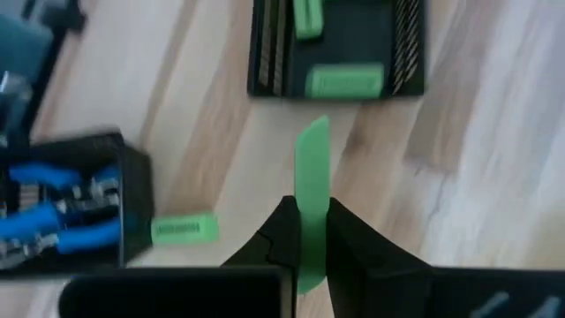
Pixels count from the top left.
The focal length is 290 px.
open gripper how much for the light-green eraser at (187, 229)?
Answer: 2 centimeters
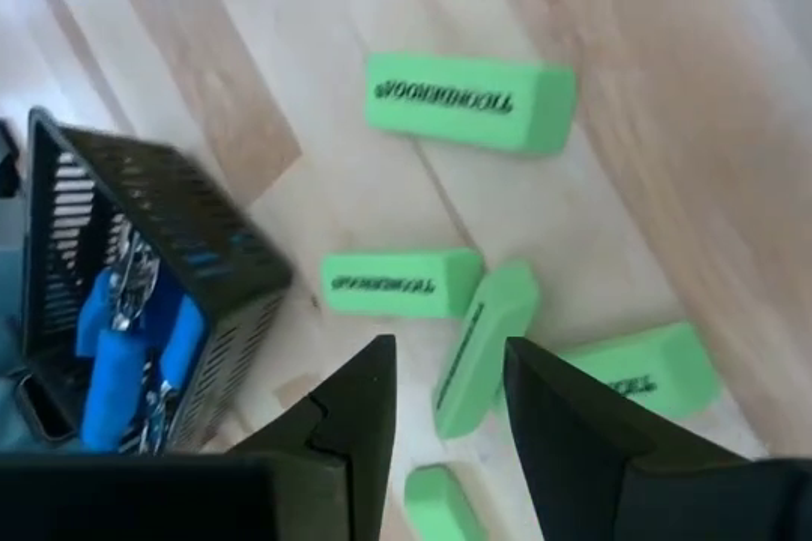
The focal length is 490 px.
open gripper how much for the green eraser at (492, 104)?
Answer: 2 centimeters
